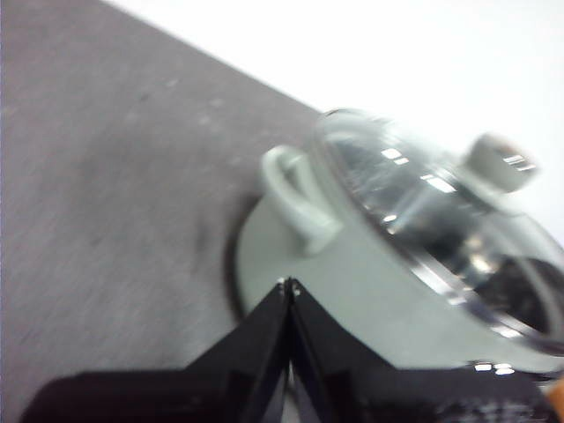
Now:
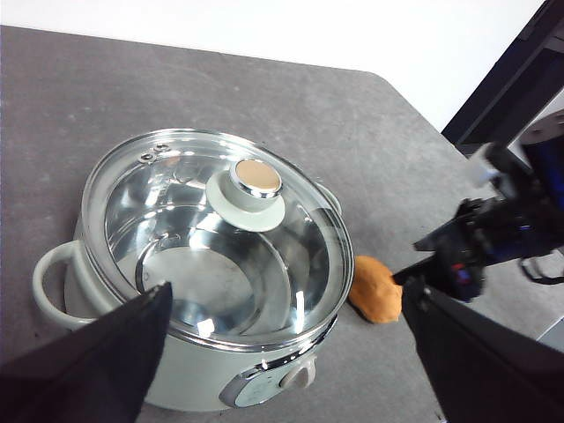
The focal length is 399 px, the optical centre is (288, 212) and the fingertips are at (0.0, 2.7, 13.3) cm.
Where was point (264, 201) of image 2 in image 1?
[517, 174]
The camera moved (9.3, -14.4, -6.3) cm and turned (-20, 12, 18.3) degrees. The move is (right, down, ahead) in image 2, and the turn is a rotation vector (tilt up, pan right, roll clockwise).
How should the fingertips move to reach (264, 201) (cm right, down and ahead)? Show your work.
Same point in image 1: (517, 174)
Lens distortion: small
Corrected for the turn = (517, 174) rotated by (20, -12, -18.3) degrees = (392, -28)
Disparity in y = -28 − 201 = -229 px
Pixels from centre = -28 − 212 = -240 px
Depth = (focal length × move down − pixels from centre × move ahead) ÷ disparity = (399 × (-14.4) − (-240) × (-6.3)) ÷ (-229) = (-5745.6 − 1512) ÷ (-229) = -7257.6 ÷ (-229) = 31.7 cm
Right of the camera = (x − centre x) × depth ÷ focal length = (264 − 288) × 31.7 ÷ 399 = -1.9 cm
Down from the camera = (y − centre y) × depth ÷ focal length = (201 − 212) × 31.7 ÷ 399 = -0.9 cm
Offset = (right, down, depth) − fingertips = (-1.9, -0.9, 31.7) − (0.0, 2.7, 13.3) = (-1.9, -3.6, 18.4) cm
Would the fingertips close on that exact spot? no
